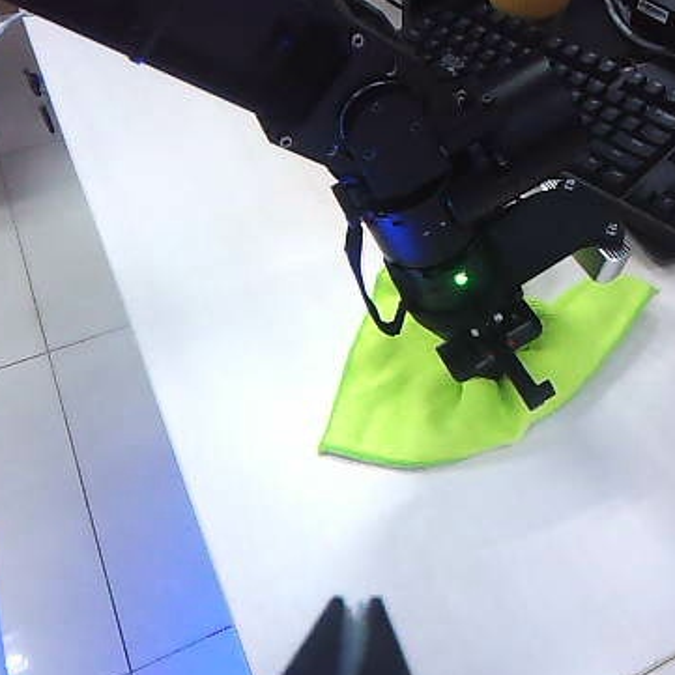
What forward distance along the gripper's pointing direction separates the fingertips from the rag at (423, 414)?
About 352 mm
